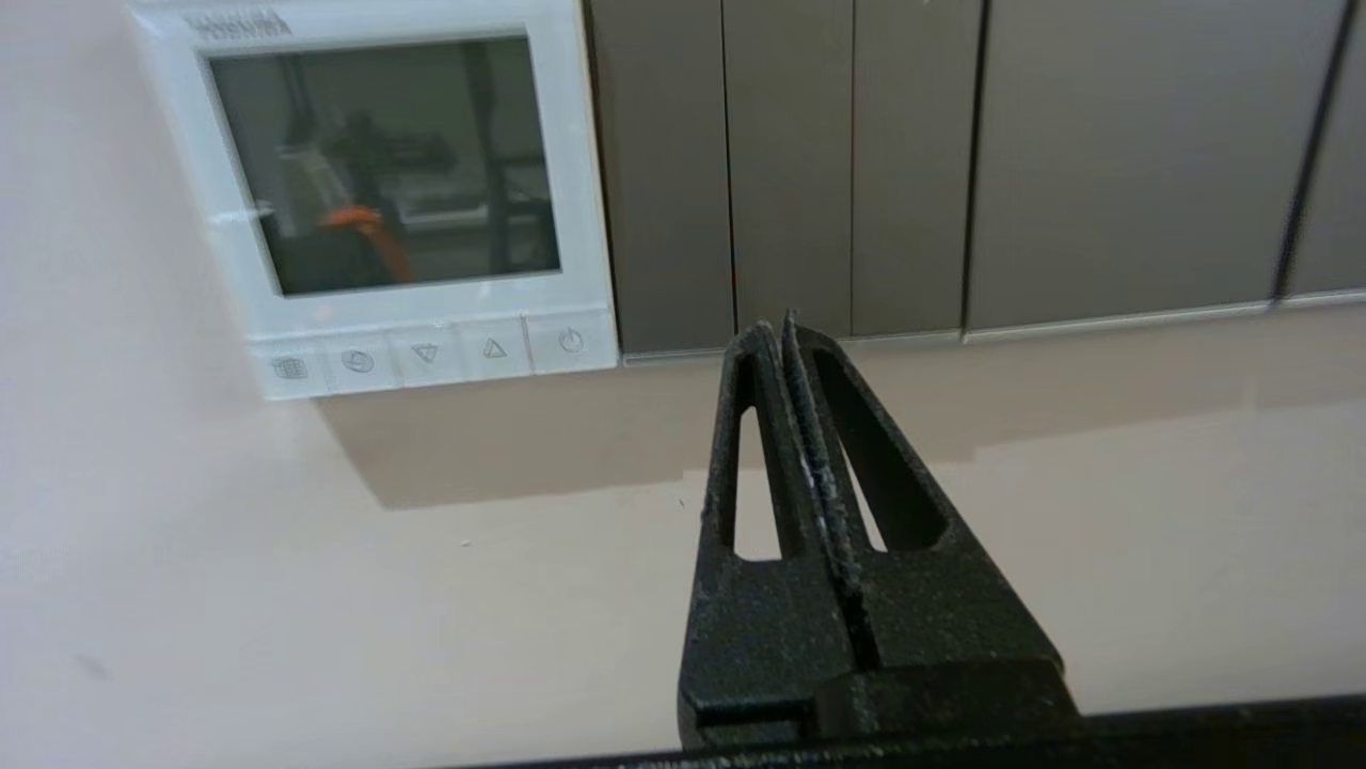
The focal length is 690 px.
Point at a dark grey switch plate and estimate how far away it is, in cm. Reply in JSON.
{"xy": [789, 160], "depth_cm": 14.9}
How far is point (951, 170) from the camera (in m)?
0.152
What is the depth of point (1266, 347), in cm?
19.5
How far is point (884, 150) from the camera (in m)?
0.149
